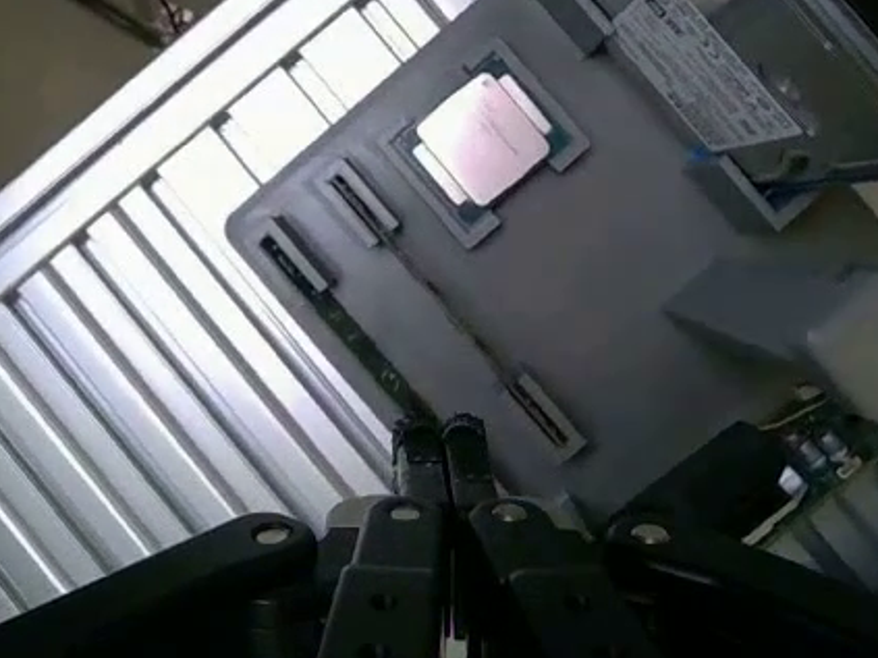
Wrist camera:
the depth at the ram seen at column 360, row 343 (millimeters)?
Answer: Approximately 323 mm
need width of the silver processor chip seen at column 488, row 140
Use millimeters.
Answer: Approximately 49 mm
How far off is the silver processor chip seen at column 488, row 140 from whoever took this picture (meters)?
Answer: Approximately 0.319 m
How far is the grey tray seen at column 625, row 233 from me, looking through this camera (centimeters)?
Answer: Approximately 32.8 cm
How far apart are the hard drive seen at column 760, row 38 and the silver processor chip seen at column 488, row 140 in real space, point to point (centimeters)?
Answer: Approximately 12.0 cm
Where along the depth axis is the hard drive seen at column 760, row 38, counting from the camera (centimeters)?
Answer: Approximately 21.5 cm
